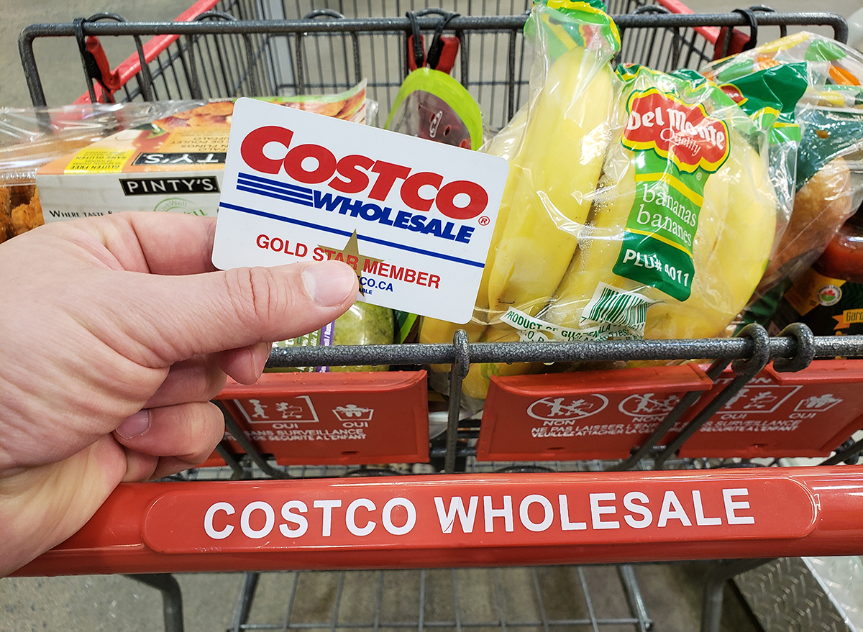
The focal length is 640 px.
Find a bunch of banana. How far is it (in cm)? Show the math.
Position in the image: (539, 201)
Edge pixels: (466, 392), (592, 54)
Size in the image = √((592 - 466)² + (392 - 54)²) = 361 px
Real size ≈ 16.8 cm
Distance from the camera = focal length × real size / size in the image = 640 × 16.8 / 361 = 29.8 cm
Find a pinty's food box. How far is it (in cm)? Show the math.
Position in the image: (163, 162)
Edge pixels: (42, 200), (365, 97)
Size in the image = √((365 - 42)² + (200 - 97)²) = 339 px
Real size ≈ 19.8 cm
Distance from the camera = focal length × real size / size in the image = 640 × 19.8 / 339 = 37.4 cm
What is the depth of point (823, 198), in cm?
33.5
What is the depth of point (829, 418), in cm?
33.6
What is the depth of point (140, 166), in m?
0.364
